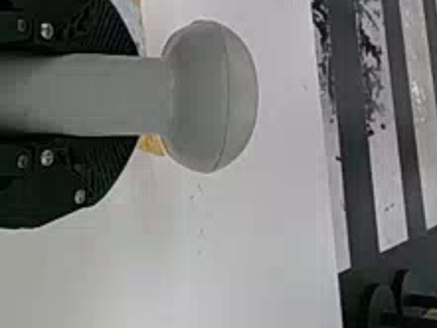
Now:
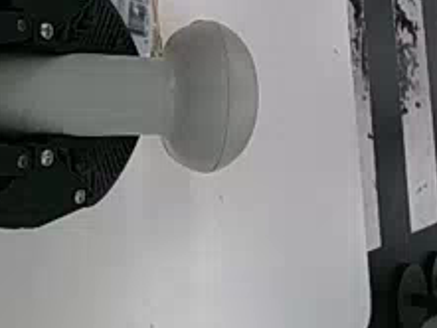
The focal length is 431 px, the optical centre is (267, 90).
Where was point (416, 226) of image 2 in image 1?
[384, 245]
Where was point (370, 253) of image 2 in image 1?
[340, 275]
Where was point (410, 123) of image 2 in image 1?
[376, 144]
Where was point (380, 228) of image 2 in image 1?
[349, 249]
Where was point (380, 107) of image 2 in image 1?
[347, 130]
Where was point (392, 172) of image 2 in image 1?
[360, 193]
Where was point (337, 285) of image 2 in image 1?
[310, 310]
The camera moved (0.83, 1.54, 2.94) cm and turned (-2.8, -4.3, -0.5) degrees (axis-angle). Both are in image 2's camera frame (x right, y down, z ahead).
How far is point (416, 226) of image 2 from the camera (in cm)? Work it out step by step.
In image 1: (384, 245)
Lens distortion: small
Without the rotation = (384, 245) rotated by (2.8, 4.3, 0.5) degrees = (416, 226)
Shift in x = 416 - 416 = 0 px, too small to triangulate
Depth by eye ≈ 226.4 cm
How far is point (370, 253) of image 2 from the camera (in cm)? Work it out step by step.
In image 1: (340, 275)
Lens distortion: small
Without the rotation = (340, 275) rotated by (2.8, 4.3, 0.5) degrees = (370, 254)
Shift in y = 254 - 253 = 1 px, too small to triangulate
Depth by eye ≈ 190.7 cm
